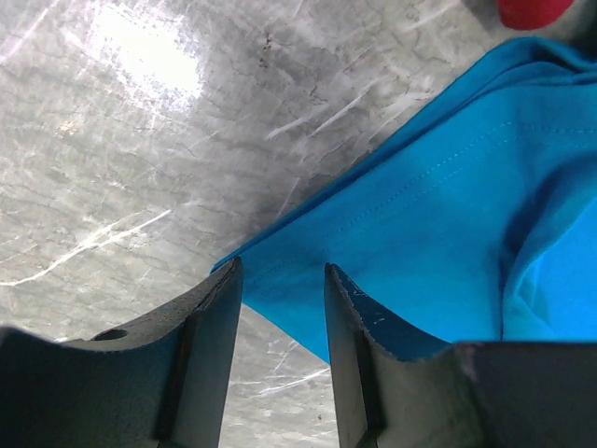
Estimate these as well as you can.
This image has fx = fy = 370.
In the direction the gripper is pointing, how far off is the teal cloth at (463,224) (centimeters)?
1.5 cm.
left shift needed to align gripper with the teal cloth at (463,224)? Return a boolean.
False
